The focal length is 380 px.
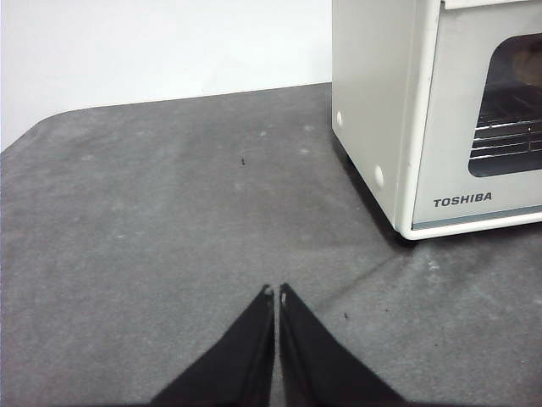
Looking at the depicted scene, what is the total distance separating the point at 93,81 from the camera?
661 mm

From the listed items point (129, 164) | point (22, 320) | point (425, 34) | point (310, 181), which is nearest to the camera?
point (425, 34)

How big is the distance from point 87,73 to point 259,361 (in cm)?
70.2

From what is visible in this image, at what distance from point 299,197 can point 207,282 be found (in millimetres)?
137

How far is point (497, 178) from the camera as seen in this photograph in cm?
25.7

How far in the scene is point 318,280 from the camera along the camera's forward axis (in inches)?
11.28

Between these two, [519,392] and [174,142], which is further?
[174,142]

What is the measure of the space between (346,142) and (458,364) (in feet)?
0.745

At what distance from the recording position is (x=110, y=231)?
361mm

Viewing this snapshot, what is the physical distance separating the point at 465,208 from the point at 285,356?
21.9 cm

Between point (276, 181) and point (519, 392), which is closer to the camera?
point (519, 392)

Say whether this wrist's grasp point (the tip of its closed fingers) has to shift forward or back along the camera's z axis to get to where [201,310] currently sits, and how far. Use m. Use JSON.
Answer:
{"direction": "forward", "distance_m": 0.138}

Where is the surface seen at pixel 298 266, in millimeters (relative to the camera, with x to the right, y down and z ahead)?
(16, 49, 301)

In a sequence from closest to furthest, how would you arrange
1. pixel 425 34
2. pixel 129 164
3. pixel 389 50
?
pixel 425 34
pixel 389 50
pixel 129 164

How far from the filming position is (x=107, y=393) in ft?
0.736

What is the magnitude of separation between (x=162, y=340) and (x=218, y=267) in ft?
0.238

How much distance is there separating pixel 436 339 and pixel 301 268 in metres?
0.105

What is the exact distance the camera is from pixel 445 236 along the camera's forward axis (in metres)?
0.315

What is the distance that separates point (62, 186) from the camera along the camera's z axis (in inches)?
17.57

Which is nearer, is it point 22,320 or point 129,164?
point 22,320

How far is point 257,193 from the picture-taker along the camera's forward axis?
39.8 cm

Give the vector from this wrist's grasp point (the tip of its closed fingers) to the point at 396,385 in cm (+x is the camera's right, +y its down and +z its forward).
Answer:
(6.6, 7.3, 8.1)

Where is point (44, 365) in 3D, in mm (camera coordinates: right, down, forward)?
(-147, 102, 243)

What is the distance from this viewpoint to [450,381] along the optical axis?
0.699 ft

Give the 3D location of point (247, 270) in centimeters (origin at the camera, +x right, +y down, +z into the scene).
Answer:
(-2.3, 5.2, 30.2)

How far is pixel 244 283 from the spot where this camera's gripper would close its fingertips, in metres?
0.163

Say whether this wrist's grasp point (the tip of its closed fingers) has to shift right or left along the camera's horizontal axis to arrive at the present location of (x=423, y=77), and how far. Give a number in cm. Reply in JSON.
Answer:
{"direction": "right", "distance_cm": 8.0}
